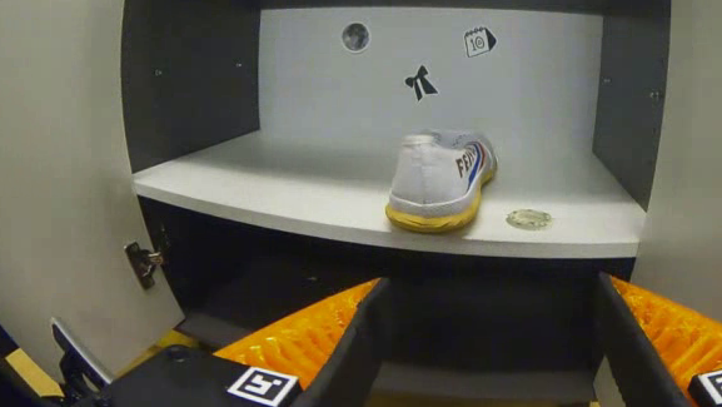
Operator: How far back from the lens is the shelf at (342, 185)?
Robot: About 385 millimeters
Operator: How far from the camera would you say the point at (178, 259) is?
Robot: About 435 millimeters
Operator: Distance of the point at (512, 327) relative to the shelf at (342, 185)?
Robot: About 251 millimeters
Operator: Does the point at (274, 152) appear deeper in the image than the point at (338, 381)? (yes/no)
Robot: Yes
Operator: How far away does the point at (212, 159) sit from the point where this was shot?
Robot: About 454 millimeters
